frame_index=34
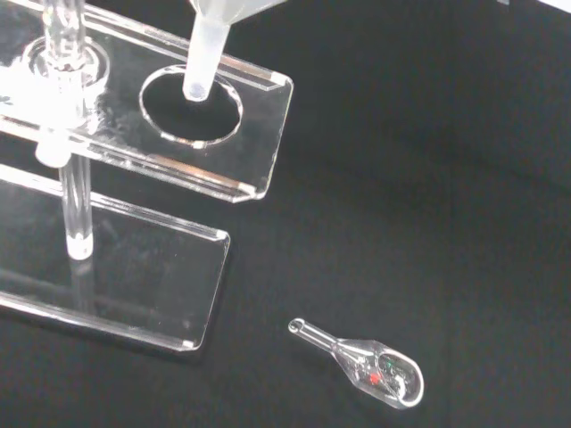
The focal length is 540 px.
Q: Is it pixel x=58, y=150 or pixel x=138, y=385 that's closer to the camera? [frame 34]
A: pixel x=58, y=150
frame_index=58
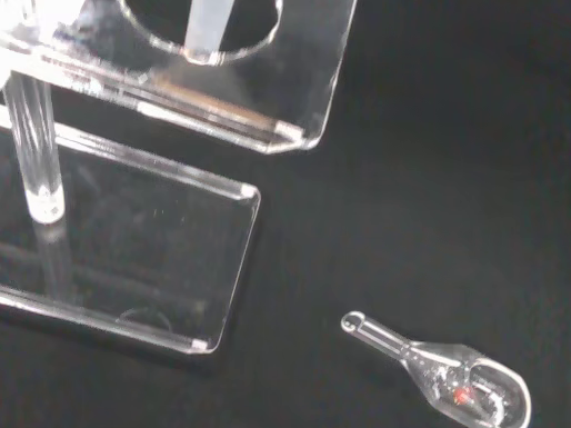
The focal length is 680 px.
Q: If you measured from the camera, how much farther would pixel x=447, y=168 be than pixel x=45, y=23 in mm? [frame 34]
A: 321
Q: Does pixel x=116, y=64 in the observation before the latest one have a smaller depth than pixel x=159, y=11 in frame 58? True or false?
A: True
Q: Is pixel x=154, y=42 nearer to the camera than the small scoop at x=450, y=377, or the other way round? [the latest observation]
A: pixel x=154, y=42
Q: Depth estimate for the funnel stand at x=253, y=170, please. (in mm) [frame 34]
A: 239
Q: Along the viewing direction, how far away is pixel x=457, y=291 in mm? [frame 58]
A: 387
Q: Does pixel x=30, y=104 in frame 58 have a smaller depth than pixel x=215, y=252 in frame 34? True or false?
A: True
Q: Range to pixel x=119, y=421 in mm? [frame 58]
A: 316
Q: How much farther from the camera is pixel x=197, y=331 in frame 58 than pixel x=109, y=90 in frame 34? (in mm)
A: 100
